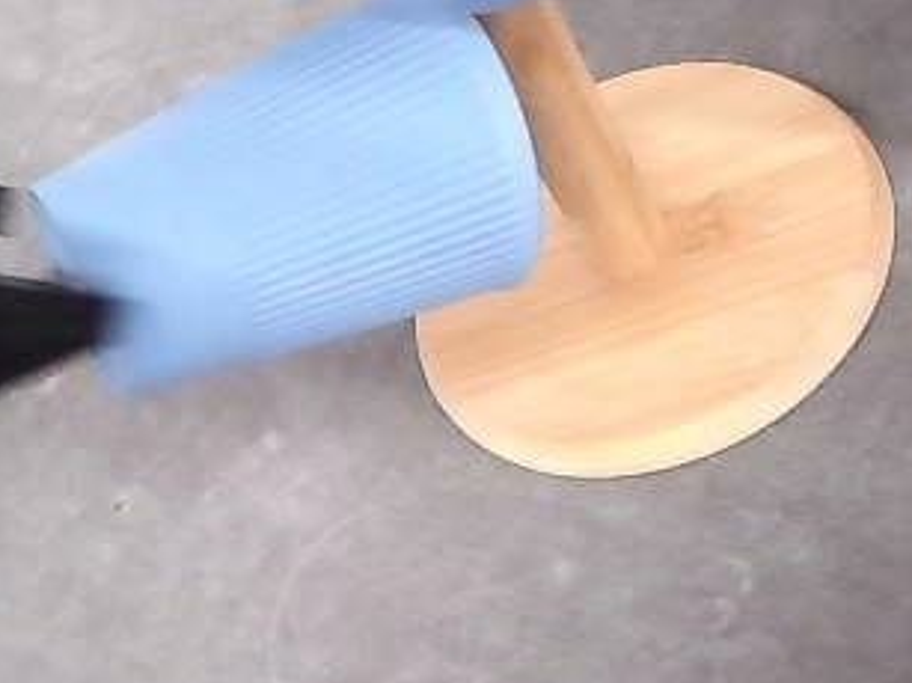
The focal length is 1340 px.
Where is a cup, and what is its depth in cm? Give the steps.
Pixel: (334, 191)
Endpoints: (249, 67), (334, 336)
Apparent size = √((334 - 249)² + (336 - 67)²) = 282 px
Actual size ≈ 6.7 cm
Depth = focal length · actual size / apparent size = 1340 · 6.7 / 282 = 31.8 cm
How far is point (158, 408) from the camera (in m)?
0.519
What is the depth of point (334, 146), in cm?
30.1
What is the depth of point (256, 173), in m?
0.309
